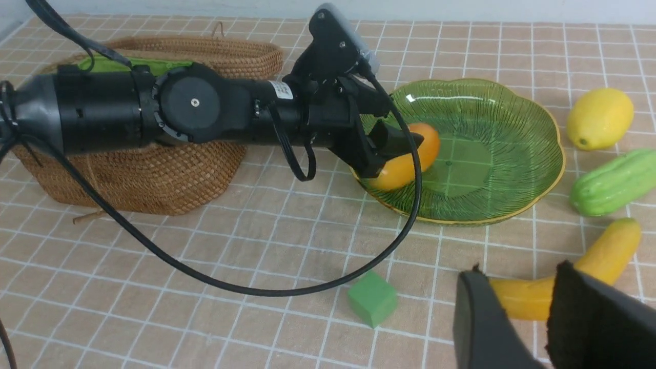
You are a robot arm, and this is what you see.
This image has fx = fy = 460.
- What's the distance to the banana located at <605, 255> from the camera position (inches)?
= 17.4
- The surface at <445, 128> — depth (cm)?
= 62.6
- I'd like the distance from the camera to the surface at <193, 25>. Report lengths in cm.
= 90.1
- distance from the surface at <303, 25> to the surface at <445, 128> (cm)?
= 38.4
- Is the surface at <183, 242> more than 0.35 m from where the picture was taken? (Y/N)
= Y
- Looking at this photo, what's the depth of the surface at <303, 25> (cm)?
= 86.1
